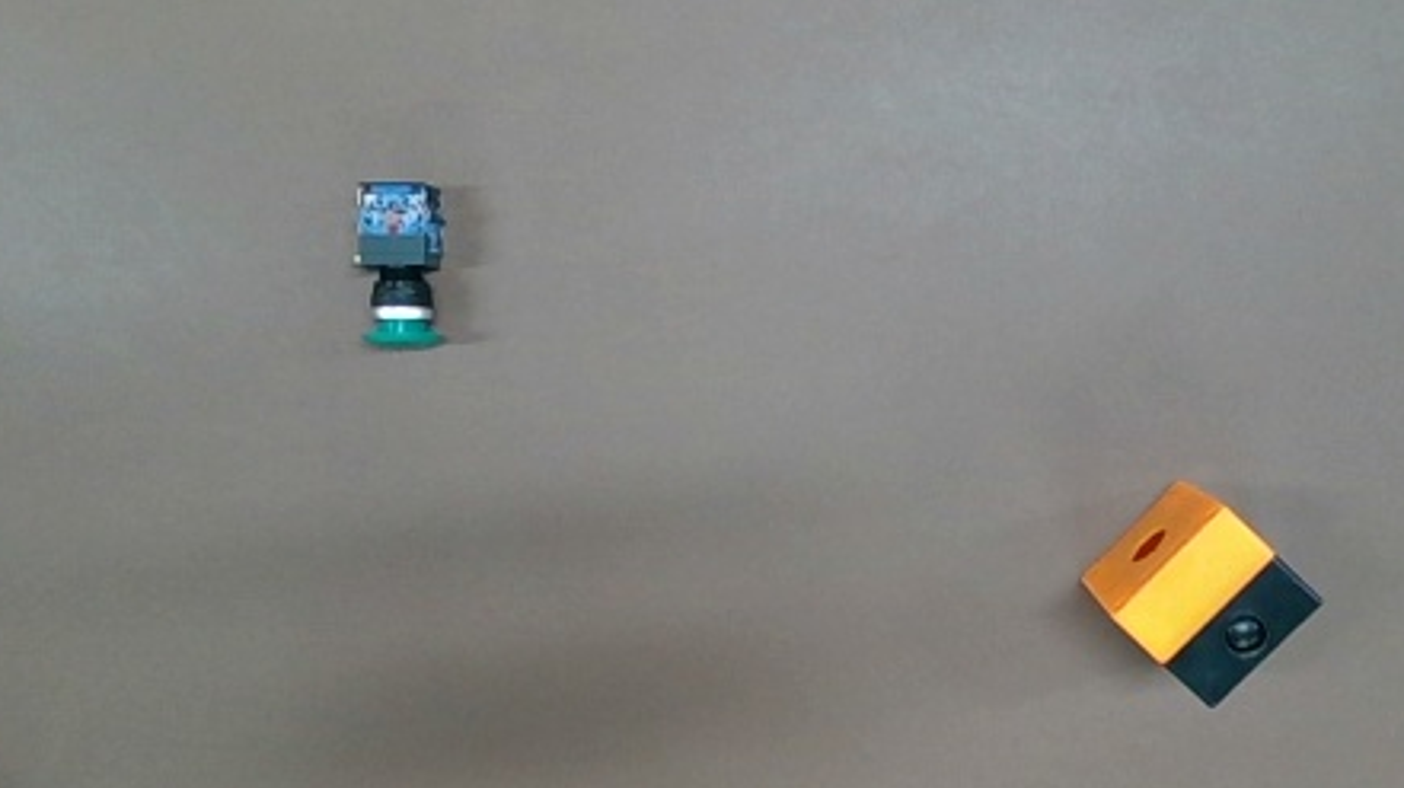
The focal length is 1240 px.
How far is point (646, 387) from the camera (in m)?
0.633
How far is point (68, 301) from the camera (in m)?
0.639
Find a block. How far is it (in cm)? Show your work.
Position in the image: (1191, 582)
Opposite edges: (1134, 524), (1265, 655)
Size in pixels = √((1265 − 1134)² + (655 − 524)²) = 185 px
Real size ≈ 9.0 cm
Distance = focal length × real size ÷ size in pixels = 1240 × 9.0 ÷ 185 = 60.3 cm
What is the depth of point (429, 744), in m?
0.671
